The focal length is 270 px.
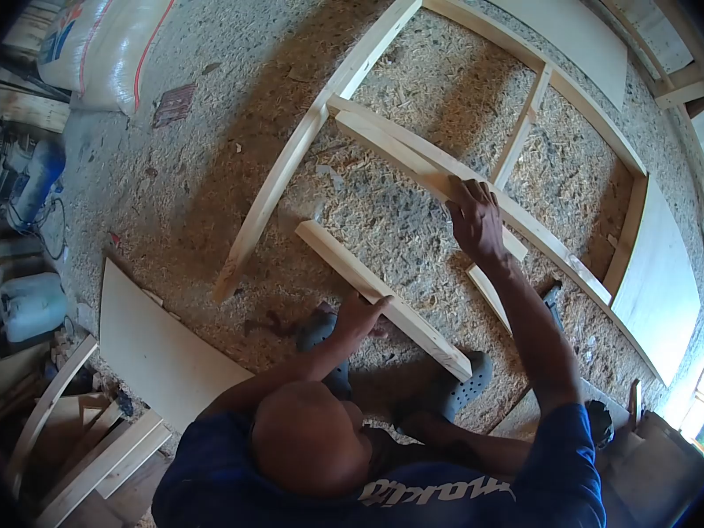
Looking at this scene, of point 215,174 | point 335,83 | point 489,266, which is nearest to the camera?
point 489,266

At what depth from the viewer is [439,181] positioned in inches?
17.10

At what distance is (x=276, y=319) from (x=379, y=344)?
0.825ft

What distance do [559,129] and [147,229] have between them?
4.089 ft

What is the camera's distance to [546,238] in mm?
475

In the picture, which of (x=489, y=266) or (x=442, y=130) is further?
(x=442, y=130)

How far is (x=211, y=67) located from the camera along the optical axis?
587mm

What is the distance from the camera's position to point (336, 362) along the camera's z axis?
1.393 feet

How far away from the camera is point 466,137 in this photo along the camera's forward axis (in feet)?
1.746

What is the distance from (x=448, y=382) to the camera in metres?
0.543

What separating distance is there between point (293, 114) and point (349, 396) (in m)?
0.672

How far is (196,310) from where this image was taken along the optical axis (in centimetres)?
67.0

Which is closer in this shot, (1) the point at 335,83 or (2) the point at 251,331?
(1) the point at 335,83

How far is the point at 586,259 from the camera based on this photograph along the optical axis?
0.537 m

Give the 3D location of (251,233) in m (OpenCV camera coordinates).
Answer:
(-0.210, -0.063, 0.537)

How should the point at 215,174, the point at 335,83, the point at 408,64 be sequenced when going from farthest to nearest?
the point at 215,174 > the point at 408,64 > the point at 335,83

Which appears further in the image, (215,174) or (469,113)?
(215,174)

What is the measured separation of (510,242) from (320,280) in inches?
16.21

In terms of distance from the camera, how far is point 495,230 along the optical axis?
0.381m

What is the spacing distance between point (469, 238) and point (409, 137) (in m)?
0.218

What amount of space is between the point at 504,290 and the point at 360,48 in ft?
1.802

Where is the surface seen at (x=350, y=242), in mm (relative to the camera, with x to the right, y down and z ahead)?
(-3, -46, 589)

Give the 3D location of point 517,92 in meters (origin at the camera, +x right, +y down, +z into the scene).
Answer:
(0.432, -0.446, 0.497)
